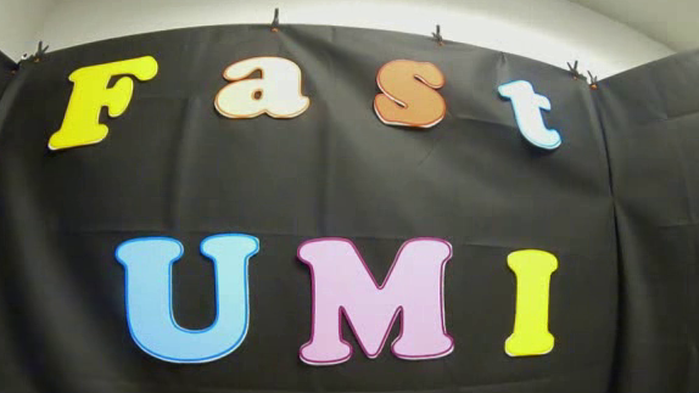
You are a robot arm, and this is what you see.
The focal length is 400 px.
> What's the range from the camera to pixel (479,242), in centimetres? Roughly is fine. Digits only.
91
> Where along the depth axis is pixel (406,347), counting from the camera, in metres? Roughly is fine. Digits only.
0.80
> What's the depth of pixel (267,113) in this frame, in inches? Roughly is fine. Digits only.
38
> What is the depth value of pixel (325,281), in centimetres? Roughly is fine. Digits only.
84
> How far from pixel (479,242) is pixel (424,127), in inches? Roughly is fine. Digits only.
14
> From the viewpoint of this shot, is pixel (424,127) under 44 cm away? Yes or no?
no
